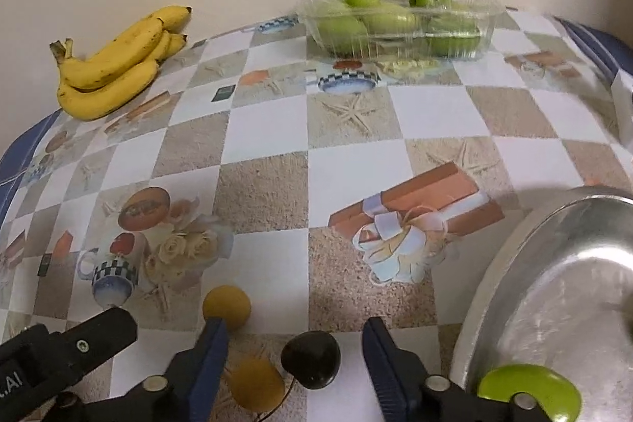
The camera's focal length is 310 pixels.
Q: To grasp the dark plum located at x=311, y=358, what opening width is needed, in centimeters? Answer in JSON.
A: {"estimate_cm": 2.7}
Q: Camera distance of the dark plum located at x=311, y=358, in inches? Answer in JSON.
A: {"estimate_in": 5.3}
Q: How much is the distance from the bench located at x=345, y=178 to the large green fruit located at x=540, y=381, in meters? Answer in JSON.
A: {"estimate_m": 0.159}
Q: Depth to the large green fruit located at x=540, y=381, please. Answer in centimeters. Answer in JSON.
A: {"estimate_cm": 9.1}
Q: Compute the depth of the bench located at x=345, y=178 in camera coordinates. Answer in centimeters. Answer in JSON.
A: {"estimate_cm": 19.3}
